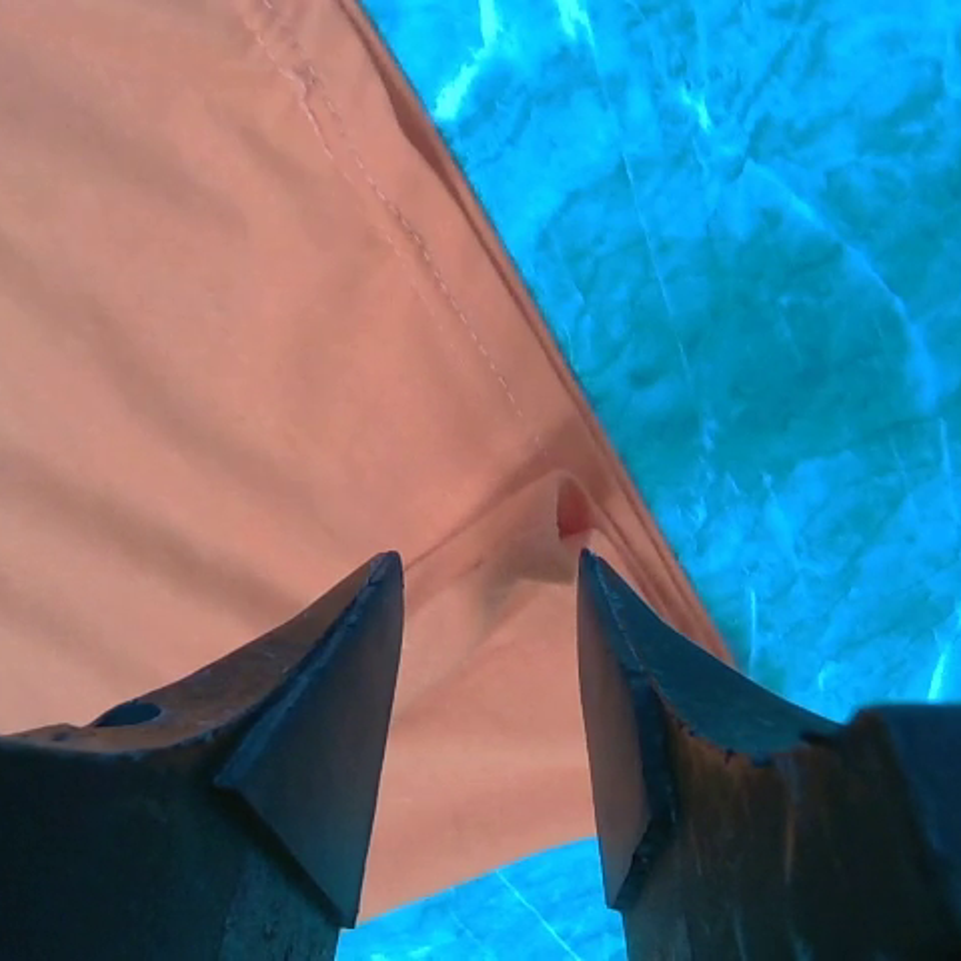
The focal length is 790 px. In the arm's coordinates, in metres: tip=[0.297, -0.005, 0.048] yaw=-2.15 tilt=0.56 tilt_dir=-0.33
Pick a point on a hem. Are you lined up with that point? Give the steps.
Hem: at (621, 509)
Going straight down, the gripper lands at: (519, 499)
Offset right in the image ≈ 0.024 m
Offset up in the image ≈ -0.001 m
Image right, in the arm's axes = (cos(yaw), sin(yaw)) = (cos(-2.15), sin(-2.15)) = (-0.547, -0.837)
Image up, in the arm's axes = (-sin(yaw), cos(yaw)) = (0.837, -0.547)
Move = offset right * image right + offset up * image up = 0.024 * (-0.547, -0.837) + (-0.001) * (0.837, -0.547) = (-0.014, -0.020) m
Goal = tip + move = (0.297, -0.005) + (-0.014, -0.020) = (0.283, -0.025) m
Distance to move = sqrt((-0.014)^2 + (-0.020)^2) = 0.024 m
Lined up (within 0.02 m)? 0.024 >= 0.02, so no
